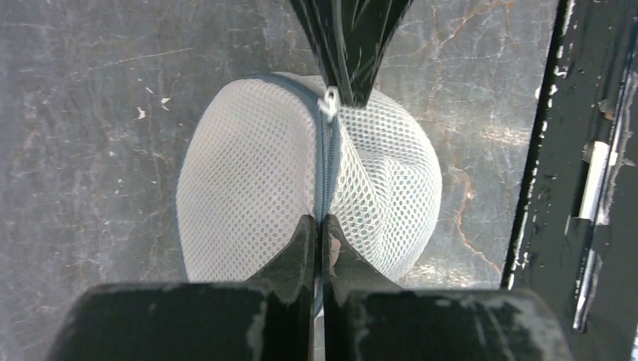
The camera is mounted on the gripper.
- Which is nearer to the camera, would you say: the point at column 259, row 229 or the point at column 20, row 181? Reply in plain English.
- The point at column 259, row 229, by the look of it.
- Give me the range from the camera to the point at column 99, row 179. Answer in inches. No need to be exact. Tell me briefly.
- Approximately 12 inches.
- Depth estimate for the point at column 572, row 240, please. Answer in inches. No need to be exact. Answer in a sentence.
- The depth is 11 inches.
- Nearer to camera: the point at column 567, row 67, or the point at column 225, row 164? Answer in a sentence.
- The nearer one is the point at column 225, row 164.
